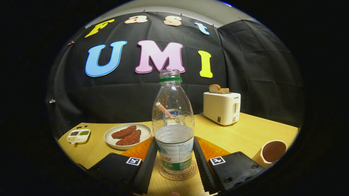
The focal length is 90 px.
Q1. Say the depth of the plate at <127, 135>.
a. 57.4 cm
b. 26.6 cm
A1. b.

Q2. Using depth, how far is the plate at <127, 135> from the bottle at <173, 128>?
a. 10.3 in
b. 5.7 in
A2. a.

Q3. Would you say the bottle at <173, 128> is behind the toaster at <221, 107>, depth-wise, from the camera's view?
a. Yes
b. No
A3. b.

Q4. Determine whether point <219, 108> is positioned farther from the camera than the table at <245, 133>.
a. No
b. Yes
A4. b.

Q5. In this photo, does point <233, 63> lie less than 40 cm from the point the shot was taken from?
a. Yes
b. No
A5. b.

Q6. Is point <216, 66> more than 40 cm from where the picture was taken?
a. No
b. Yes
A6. b.

